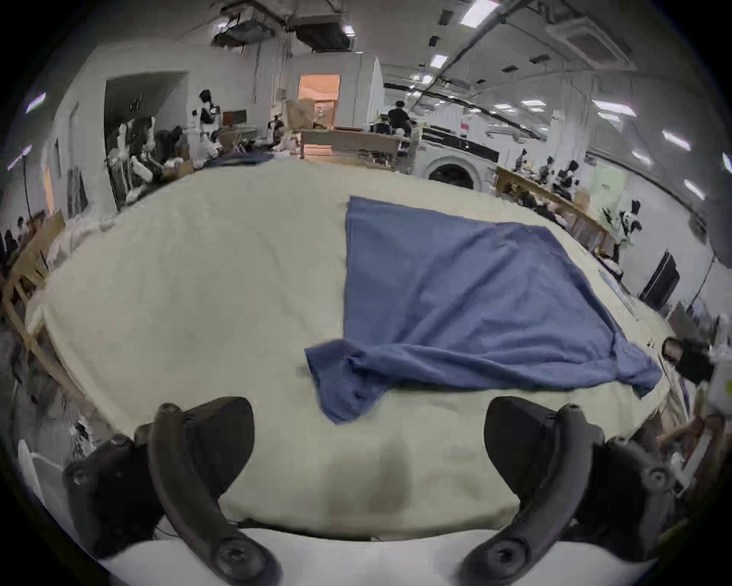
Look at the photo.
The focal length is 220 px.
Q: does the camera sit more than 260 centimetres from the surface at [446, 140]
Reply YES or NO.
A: NO
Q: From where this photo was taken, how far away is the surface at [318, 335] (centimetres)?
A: ~18.1 centimetres
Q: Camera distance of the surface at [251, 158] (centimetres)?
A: ~71.5 centimetres
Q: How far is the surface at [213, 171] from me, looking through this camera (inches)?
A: ~24.1 inches
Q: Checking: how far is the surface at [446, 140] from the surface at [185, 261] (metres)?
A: ~1.490 metres
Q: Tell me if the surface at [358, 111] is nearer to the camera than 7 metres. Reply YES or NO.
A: YES
